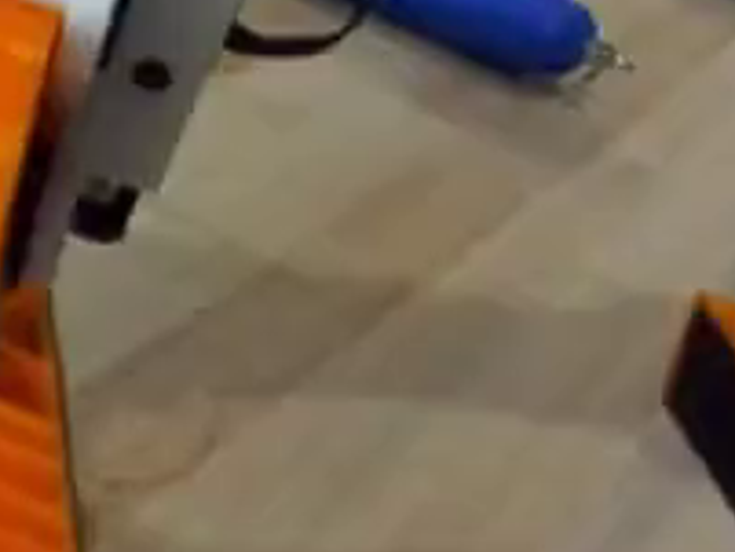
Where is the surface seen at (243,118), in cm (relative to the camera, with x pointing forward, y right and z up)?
(57.7, -5.3, 6.8)

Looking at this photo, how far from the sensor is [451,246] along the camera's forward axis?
1.783ft

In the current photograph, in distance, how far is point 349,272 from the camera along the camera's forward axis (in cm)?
50.7

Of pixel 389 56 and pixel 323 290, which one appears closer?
pixel 323 290

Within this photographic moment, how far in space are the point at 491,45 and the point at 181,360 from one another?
0.293 m

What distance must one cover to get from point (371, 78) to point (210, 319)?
0.718ft

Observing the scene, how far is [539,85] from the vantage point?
686 mm

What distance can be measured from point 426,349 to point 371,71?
8.09 inches

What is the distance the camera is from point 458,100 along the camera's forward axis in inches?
25.58

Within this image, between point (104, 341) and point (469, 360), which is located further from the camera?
point (469, 360)

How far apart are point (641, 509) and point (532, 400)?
0.052 m

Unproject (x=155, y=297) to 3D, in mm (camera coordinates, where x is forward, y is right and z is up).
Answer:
(458, -73, -8)

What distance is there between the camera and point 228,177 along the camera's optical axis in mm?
536

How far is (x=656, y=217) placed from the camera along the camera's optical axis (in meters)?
0.613

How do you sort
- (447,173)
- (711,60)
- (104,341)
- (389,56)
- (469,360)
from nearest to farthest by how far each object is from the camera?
(104,341)
(469,360)
(447,173)
(389,56)
(711,60)

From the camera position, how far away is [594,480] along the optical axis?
1.500 ft

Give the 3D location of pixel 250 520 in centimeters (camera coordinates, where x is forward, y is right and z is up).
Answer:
(38.9, -3.4, -7.1)

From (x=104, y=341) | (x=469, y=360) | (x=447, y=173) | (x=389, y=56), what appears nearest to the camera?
(x=104, y=341)

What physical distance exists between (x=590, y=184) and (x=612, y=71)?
128 millimetres

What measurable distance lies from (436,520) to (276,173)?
0.185 meters

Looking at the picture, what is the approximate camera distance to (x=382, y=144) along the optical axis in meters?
0.592

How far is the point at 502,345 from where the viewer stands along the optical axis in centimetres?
50.1

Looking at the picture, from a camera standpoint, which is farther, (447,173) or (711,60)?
(711,60)
